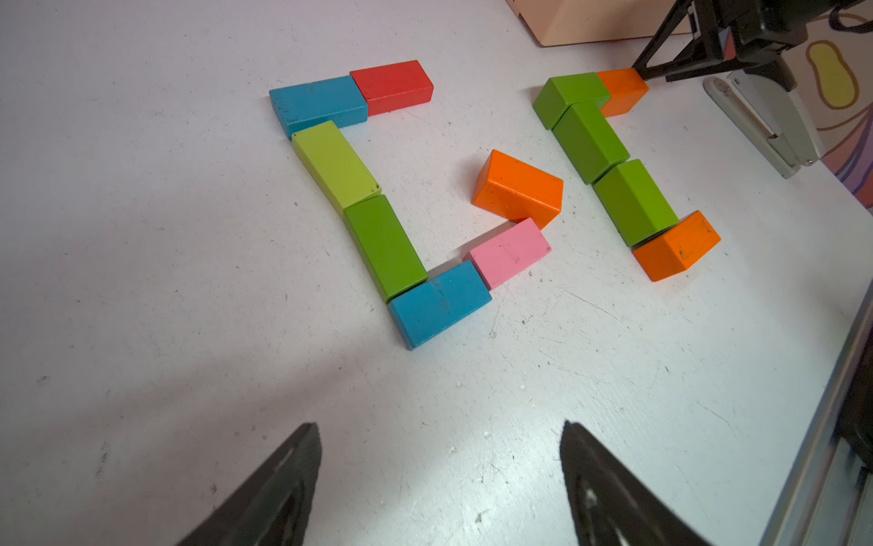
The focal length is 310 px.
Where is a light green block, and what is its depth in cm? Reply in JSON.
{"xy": [334, 165], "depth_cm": 19.9}
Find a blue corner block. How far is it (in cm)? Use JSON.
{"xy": [425, 310], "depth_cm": 18.1}
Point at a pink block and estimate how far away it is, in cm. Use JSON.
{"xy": [516, 249], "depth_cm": 21.4}
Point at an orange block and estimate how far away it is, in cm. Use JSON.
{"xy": [516, 192], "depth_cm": 21.5}
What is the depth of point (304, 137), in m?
0.201
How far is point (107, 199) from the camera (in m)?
0.170
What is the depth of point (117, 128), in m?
0.185
